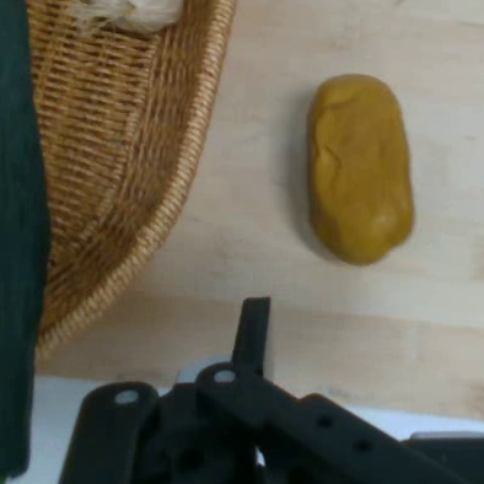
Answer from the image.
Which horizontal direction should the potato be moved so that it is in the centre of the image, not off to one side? left
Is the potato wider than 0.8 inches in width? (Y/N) Y
